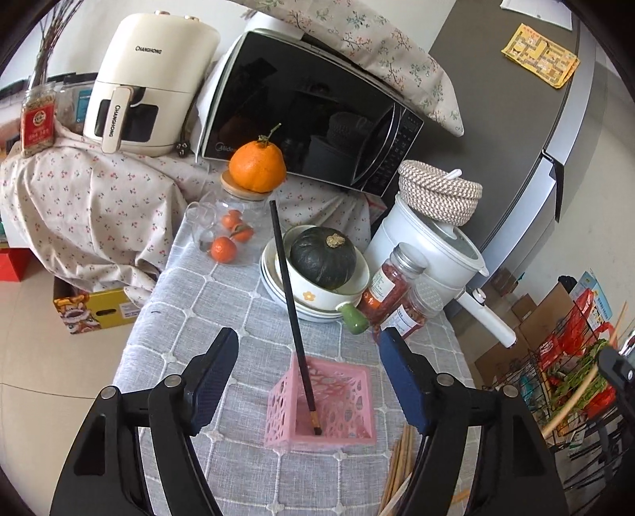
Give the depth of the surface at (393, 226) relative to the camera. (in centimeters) 43.1
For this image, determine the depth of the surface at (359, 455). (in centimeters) 23.1
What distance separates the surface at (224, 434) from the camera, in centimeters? 19.8
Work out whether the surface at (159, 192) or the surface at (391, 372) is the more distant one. surface at (159, 192)
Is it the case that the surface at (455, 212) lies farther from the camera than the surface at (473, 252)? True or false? False.
